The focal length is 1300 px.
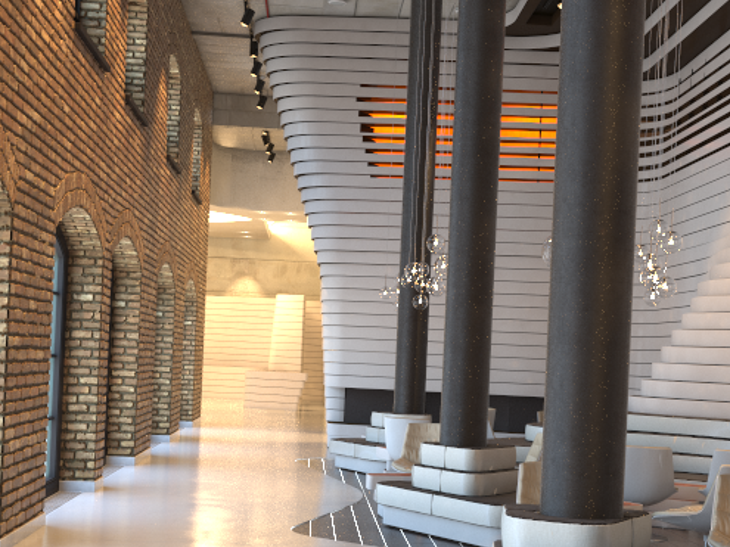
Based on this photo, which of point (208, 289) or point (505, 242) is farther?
point (208, 289)

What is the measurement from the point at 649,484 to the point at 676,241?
1.98 m

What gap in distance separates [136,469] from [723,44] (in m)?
8.45

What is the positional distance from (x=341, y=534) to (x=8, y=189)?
142 inches

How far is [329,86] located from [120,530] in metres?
10.2

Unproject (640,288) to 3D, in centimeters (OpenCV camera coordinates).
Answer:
(378, 20, 1768)

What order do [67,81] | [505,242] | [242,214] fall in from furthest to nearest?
[242,214] > [505,242] > [67,81]

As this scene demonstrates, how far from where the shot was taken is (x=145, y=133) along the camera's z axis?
591 inches

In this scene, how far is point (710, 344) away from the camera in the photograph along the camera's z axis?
42.6ft

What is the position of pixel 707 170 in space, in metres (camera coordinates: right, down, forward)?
(4.07, -1.23, 15.37)

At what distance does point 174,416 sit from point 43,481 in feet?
32.3

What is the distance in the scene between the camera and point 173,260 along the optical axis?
18.6 m

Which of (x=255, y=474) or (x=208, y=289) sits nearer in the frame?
(x=255, y=474)

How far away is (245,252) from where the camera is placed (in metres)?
39.4

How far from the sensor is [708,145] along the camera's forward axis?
15378 mm

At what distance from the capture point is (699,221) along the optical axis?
1553 centimetres

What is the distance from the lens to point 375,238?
61.5 feet

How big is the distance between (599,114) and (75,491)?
7.94 m

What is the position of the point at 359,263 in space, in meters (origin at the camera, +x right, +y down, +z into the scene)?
(-0.08, -0.14, 18.84)

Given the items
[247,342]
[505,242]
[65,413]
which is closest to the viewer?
[65,413]

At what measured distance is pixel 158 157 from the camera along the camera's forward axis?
16524mm

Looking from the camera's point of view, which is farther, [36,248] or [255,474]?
[255,474]

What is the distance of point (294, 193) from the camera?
3118 cm
